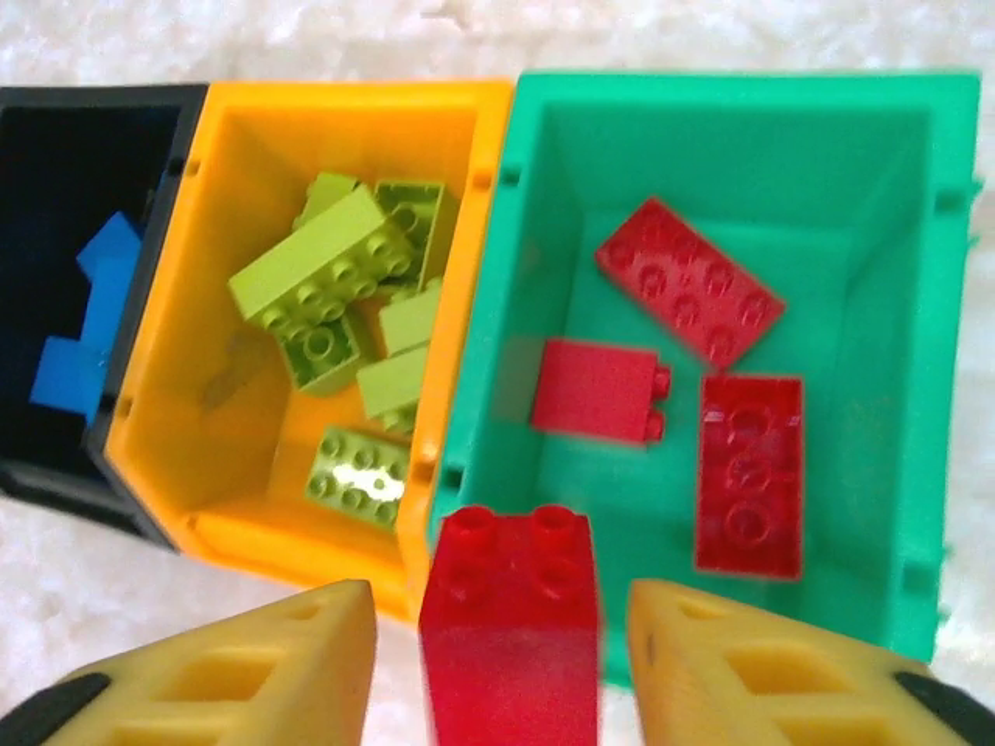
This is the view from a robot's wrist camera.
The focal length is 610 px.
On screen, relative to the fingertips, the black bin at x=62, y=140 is higher.
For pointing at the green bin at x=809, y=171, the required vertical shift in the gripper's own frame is up.
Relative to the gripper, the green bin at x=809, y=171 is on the right.
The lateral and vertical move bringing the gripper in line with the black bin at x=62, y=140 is 0.187 metres left and 0.052 metres up.
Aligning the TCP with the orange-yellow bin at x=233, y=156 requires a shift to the left.
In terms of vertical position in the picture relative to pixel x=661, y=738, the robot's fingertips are further up.
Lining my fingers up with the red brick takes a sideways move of 0.001 metres right.
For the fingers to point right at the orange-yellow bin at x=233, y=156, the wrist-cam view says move up.
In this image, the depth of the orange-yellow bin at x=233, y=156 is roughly 0.227 metres.
